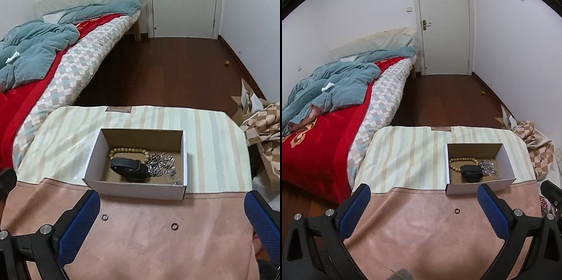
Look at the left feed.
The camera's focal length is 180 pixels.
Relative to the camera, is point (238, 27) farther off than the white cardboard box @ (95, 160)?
Yes

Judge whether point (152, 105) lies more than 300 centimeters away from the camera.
No

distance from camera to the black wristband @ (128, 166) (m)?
About 0.321 meters

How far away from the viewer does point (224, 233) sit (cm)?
About 25.9 centimeters

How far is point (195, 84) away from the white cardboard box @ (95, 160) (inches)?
About 46.8 inches

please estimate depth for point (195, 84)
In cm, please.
About 129.9 centimeters

